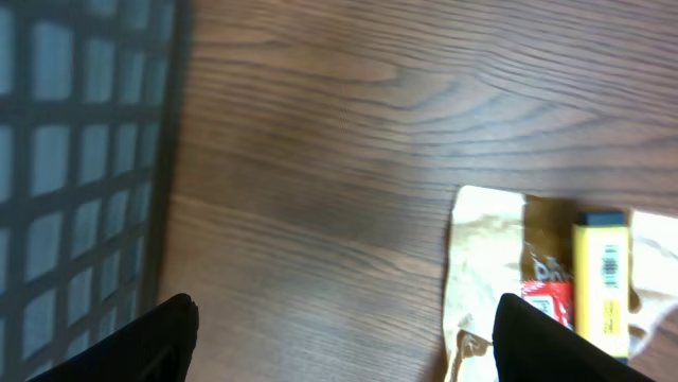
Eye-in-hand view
- the point at x=586, y=54 z distance from camera (centimetres): 21.1
- nearest to cam (the point at x=611, y=235|the point at x=346, y=259): point at x=611, y=235
- d(the point at x=399, y=239, the point at x=611, y=235) (centimetres): 12.3
